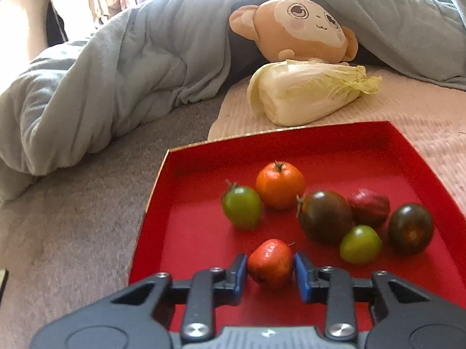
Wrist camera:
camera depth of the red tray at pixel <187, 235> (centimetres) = 20.0
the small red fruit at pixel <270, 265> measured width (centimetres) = 2.8
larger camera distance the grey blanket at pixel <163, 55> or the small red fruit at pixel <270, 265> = grey blanket
